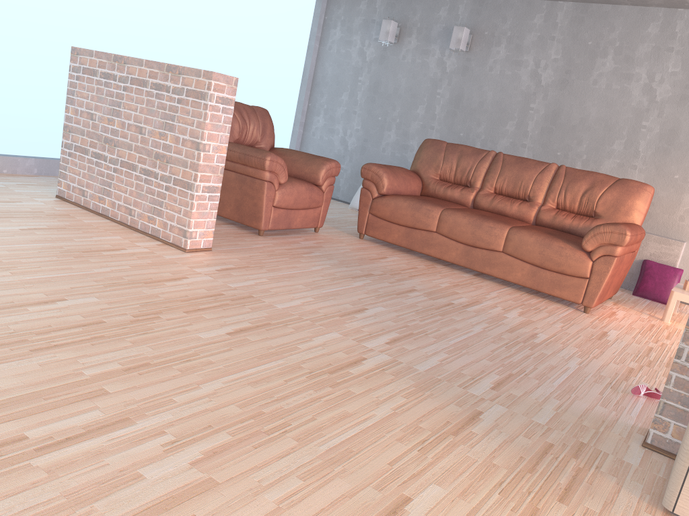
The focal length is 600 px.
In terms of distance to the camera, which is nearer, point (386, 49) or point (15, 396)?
point (15, 396)

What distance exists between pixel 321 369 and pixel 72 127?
289 cm

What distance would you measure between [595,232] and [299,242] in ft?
6.89

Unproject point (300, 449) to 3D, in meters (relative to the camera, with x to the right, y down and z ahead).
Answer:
(-0.13, 0.55, 1.72)

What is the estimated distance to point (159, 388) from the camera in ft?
6.24

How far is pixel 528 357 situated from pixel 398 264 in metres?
1.65

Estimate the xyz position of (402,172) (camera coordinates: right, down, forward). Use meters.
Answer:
(0.52, -0.76, 5.30)

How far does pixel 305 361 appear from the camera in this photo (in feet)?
7.70

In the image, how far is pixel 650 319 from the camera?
4.39 m

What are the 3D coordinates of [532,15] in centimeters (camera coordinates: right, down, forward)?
(186, -239, 589)

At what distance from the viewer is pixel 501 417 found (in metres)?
2.21

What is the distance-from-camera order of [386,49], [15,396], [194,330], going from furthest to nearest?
[386,49]
[194,330]
[15,396]

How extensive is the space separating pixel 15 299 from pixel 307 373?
1194 millimetres

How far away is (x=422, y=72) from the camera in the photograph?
6598mm

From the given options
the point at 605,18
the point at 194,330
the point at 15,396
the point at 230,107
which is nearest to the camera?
the point at 15,396

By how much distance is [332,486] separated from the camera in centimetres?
158

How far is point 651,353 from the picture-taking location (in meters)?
3.49

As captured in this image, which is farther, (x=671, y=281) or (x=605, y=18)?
(x=605, y=18)

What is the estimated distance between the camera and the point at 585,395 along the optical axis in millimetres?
2610

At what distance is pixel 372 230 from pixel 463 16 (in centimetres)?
281

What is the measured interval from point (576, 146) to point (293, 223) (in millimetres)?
2952

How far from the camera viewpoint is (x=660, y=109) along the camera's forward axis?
5323 mm

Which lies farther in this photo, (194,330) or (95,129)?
(95,129)
